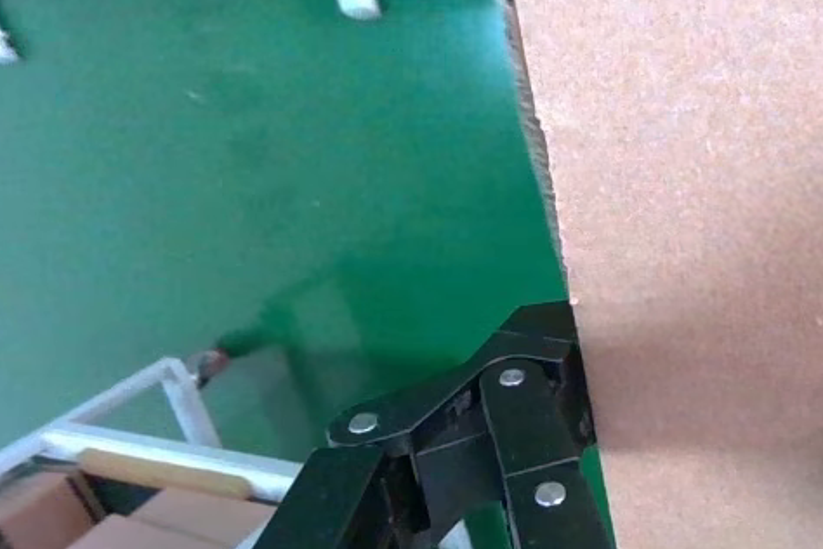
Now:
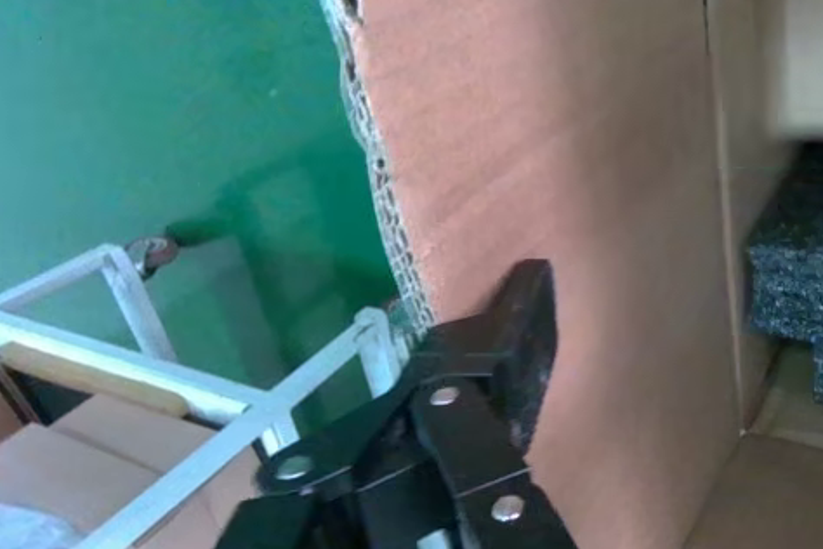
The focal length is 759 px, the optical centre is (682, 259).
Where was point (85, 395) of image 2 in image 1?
[155, 490]
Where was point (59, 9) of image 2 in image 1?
[127, 150]
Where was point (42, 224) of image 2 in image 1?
[99, 351]
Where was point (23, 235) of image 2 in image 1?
[80, 363]
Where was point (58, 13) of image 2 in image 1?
[125, 153]
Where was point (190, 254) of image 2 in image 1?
[238, 364]
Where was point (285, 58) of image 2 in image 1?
[327, 171]
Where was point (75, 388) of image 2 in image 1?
[146, 484]
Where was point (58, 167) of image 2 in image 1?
[116, 294]
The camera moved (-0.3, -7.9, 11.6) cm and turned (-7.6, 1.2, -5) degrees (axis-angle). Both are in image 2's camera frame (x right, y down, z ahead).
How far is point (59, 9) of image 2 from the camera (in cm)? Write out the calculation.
Match in image 1: (127, 150)
Lens distortion: small
Corrected for the turn = (127, 150) rotated by (7.6, -1.2, 5) degrees = (100, -10)
Disparity in x = 100 - 59 = 41 px
Pixels from centre = 100 - 682 = -582 px
Depth = (focal length × move right - pixels from centre × move ahead) / disparity = (759 × (-0.3) - (-582) × 11.6) / 41 = (-227.7 - (-6751.2)) / 41 = 6523.5 / 41 = 159.1 cm
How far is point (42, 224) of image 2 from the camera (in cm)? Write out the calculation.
Match in image 1: (99, 351)
Lens distortion: too large to triangulate
Estimated depth ≈ 212.3 cm
